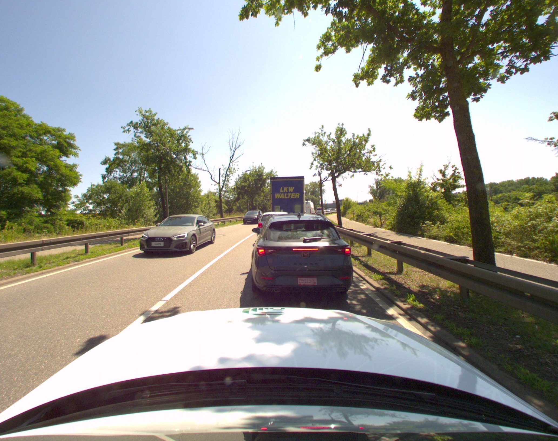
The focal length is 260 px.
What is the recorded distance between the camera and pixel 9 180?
612 inches

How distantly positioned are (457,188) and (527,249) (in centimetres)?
1241

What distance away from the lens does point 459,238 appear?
32.1ft

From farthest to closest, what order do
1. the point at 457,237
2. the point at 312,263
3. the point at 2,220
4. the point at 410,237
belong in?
1. the point at 2,220
2. the point at 410,237
3. the point at 457,237
4. the point at 312,263

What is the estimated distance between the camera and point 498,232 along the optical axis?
8.20 m

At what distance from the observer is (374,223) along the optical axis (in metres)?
18.3

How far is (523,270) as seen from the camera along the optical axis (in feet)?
19.2

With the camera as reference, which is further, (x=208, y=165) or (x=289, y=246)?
(x=208, y=165)

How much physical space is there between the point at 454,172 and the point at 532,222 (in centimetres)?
1251

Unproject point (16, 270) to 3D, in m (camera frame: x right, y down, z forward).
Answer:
(-6.52, 1.21, 6.09)

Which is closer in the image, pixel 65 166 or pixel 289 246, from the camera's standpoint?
pixel 289 246

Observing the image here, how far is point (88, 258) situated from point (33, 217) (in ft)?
46.5

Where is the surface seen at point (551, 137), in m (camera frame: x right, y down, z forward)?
(11.60, -3.52, 12.01)

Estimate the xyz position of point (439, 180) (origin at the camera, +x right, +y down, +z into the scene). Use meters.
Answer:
(10.90, -2.73, 18.73)

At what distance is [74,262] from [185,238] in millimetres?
3344

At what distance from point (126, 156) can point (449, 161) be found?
42.9 m

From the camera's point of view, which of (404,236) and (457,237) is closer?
(457,237)

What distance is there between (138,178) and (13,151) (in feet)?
77.2

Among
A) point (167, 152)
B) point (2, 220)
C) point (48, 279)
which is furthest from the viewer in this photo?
point (2, 220)

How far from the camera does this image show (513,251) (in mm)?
7580

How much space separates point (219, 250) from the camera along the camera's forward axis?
9.91 metres

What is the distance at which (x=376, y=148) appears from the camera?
52.5 ft

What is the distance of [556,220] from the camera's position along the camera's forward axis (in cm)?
685
